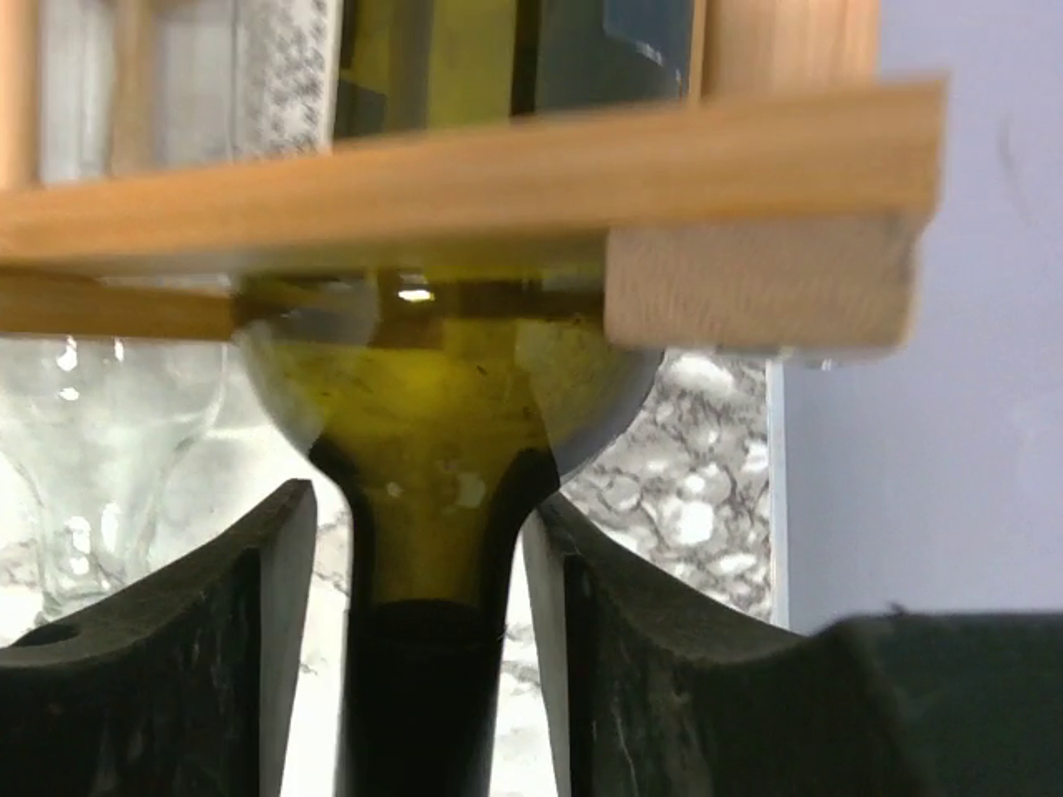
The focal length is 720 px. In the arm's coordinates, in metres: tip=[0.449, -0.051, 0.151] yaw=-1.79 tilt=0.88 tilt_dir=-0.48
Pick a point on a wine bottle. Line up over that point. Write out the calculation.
Wine bottle: at (445, 382)
Going straight down, the gripper lands at: (422, 494)
Offset right in the image ≈ -0.008 m, after correcting for the viewing angle (in raw pixels, the point is right of the landing spot)
Offset up in the image ≈ 0.024 m
Image right, in the arm's axes = (cos(yaw), sin(yaw)) = (cos(-1.79), sin(-1.79)) = (-0.217, -0.976)
Image up, in the arm's axes = (-sin(yaw), cos(yaw)) = (0.976, -0.217)
Move = offset right × image right + offset up × image up = -0.008 × (-0.217, -0.976) + 0.024 × (0.976, -0.217) = (0.025, 0.003) m
Target = tip + move = (0.449, -0.051) + (0.025, 0.003) = (0.474, -0.048) m
Length of the move = √(0.025² + 0.003²) = 0.025 m
Lined up already (within 0.02 m)? 0.025 ≥ 0.02, so no
